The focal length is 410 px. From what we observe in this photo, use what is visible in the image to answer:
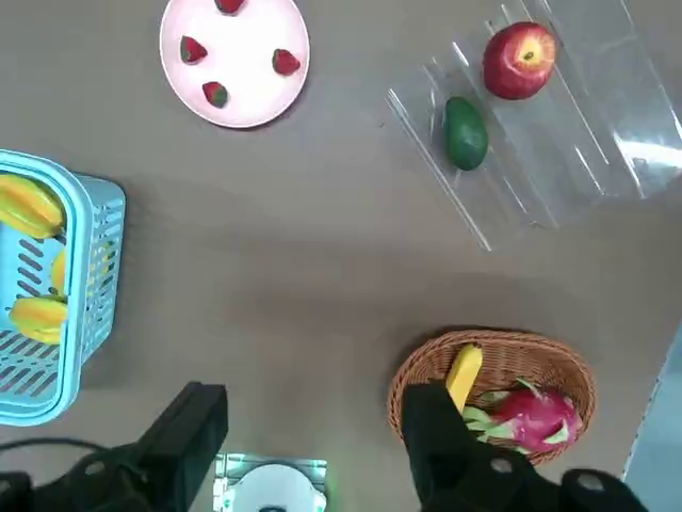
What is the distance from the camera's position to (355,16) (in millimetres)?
567

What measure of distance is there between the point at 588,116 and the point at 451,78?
0.733 feet

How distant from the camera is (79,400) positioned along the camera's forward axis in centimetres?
68.7

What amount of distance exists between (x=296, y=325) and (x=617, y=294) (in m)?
0.545

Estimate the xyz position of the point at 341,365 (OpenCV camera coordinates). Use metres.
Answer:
(-0.005, 0.178, 0.699)

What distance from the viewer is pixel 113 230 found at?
577 mm

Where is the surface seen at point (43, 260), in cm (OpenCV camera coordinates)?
(-45.9, 0.1, 62.2)

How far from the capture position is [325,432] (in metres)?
0.731

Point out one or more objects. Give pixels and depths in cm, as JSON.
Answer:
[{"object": "wicker basket", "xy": [421, 367], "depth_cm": 67.5}]

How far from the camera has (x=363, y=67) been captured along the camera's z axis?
1.916ft

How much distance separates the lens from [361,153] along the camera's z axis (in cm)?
61.4

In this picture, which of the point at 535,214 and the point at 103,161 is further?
the point at 535,214

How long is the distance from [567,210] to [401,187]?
272 millimetres

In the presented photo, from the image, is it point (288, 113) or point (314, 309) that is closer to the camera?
point (288, 113)

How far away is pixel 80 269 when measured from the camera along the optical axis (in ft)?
1.478

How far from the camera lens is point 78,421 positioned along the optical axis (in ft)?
2.287

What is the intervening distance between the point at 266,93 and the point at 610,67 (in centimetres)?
50.5
